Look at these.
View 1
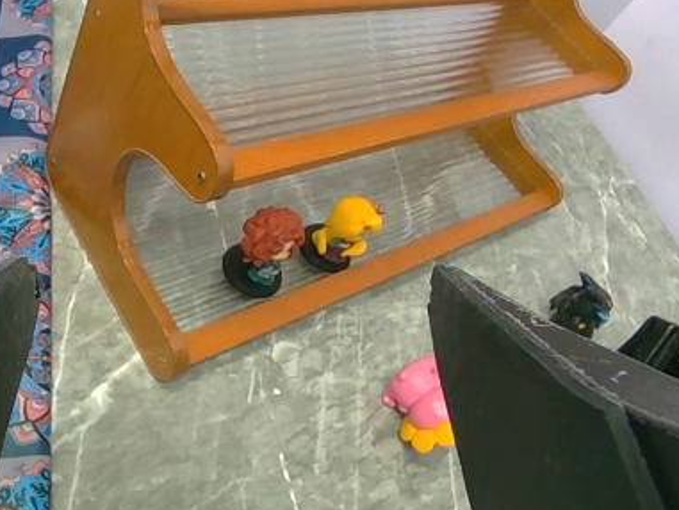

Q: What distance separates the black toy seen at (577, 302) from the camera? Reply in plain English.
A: The depth of the black toy seen at (577, 302) is 638 mm.
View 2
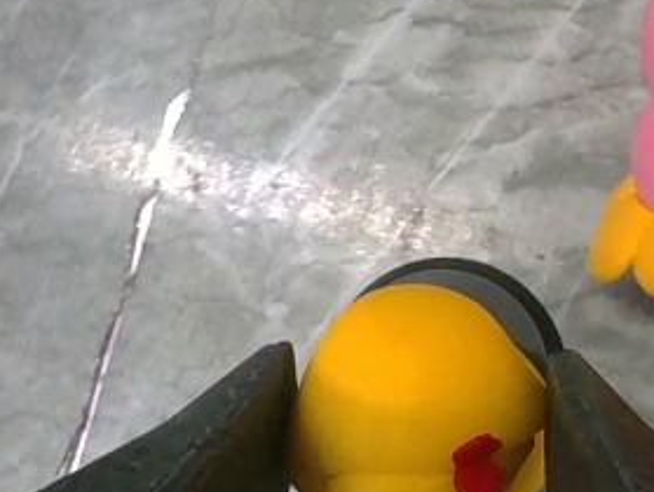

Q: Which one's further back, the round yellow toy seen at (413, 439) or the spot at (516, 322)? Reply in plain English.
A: Of the round yellow toy seen at (413, 439) and the spot at (516, 322), the camera is farther from the spot at (516, 322).
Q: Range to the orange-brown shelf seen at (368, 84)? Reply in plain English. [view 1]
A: The orange-brown shelf seen at (368, 84) sits 479 mm from the camera.
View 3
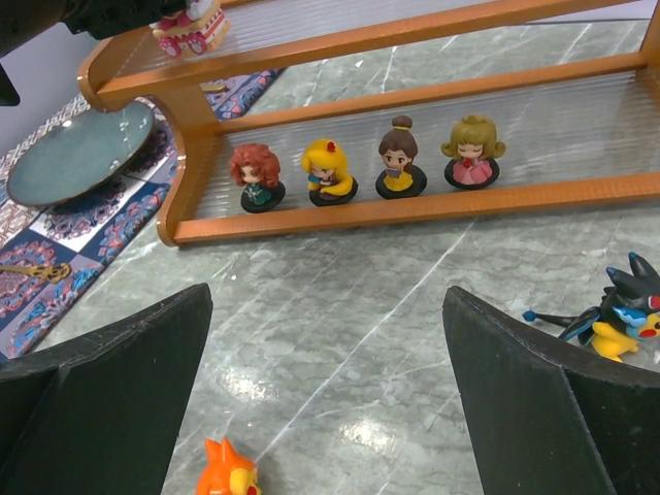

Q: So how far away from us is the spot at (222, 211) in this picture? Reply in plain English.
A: The spot at (222, 211) sits 425 mm from the camera.
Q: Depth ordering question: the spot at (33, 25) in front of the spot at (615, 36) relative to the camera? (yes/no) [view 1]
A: Yes.
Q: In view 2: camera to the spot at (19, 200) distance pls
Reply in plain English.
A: The distance from the camera to the spot at (19, 200) is 207 mm.
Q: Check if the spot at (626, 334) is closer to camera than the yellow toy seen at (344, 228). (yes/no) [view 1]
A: No.
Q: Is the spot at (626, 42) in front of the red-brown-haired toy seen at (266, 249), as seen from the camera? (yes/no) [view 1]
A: No.
